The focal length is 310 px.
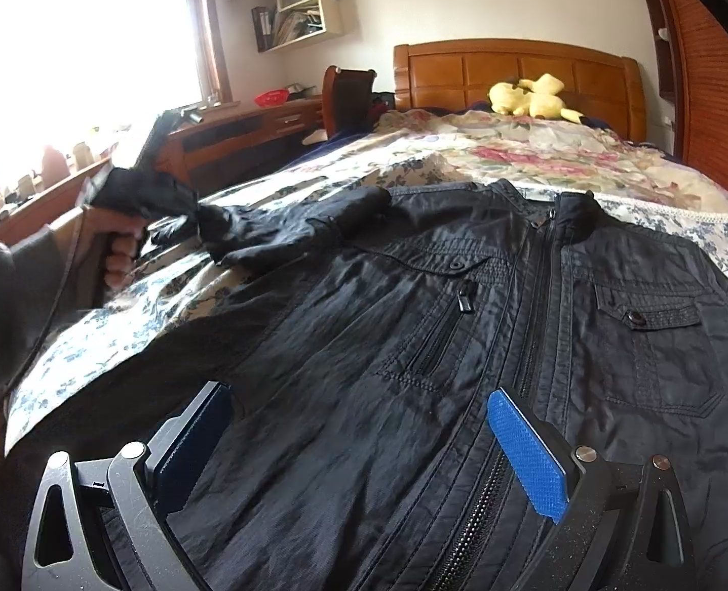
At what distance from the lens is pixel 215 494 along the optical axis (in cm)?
11.3

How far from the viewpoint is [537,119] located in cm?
107.6

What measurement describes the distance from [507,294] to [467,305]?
37mm

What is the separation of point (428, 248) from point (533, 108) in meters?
1.348

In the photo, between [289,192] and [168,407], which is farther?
[289,192]

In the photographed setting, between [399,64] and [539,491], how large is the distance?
1.979 m

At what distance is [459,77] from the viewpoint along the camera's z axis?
4.377 feet

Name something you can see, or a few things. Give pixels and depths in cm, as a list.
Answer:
- black jacket [469, 325]: 21.4 cm
- wooden headboard [515, 77]: 118.9 cm

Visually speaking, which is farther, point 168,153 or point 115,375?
point 168,153

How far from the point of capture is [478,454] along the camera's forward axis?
12.5 cm

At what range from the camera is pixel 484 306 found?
22.8 centimetres

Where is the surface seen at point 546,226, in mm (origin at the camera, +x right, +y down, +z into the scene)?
(213, -80, 314)

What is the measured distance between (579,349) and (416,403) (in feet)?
0.385

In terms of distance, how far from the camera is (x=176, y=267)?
0.387 m

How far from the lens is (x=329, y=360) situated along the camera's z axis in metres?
0.198

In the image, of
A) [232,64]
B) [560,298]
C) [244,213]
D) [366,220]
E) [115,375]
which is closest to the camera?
[115,375]

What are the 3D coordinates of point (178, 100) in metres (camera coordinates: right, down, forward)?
(-1.062, -1.125, 1.299)

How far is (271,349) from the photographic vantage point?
8.34 inches
